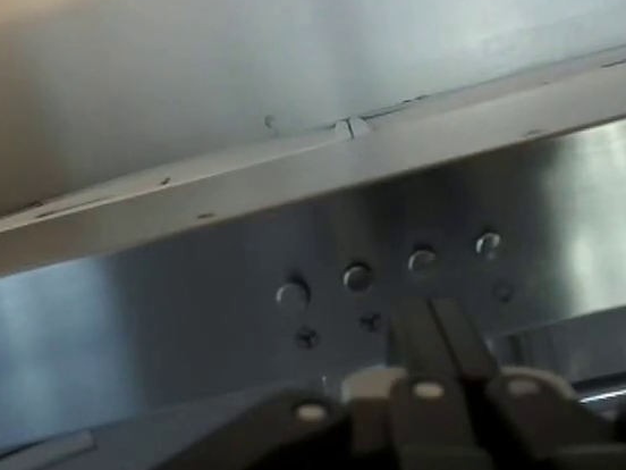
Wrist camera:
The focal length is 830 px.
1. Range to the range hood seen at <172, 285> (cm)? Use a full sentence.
The camera is separated from the range hood seen at <172, 285> by 22.2 cm.
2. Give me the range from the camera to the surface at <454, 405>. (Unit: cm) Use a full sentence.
From the viewpoint of this photo, the surface at <454, 405> is 12.3 cm away.
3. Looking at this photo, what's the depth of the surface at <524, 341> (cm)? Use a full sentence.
From where the picture was taken, the surface at <524, 341> is about 23.5 cm away.
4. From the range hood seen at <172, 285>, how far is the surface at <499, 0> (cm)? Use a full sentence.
The distance of the range hood seen at <172, 285> from the surface at <499, 0> is about 52.7 cm.
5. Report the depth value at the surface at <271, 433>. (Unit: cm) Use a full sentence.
The camera is separated from the surface at <271, 433> by 11.3 cm.
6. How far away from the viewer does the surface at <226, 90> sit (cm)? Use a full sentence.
The photo places the surface at <226, 90> at a depth of 68.7 cm.
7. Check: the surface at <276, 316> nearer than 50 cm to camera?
Yes
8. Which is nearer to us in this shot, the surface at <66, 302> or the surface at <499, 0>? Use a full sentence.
Of the surface at <66, 302> and the surface at <499, 0>, the shallower in depth is the surface at <66, 302>.
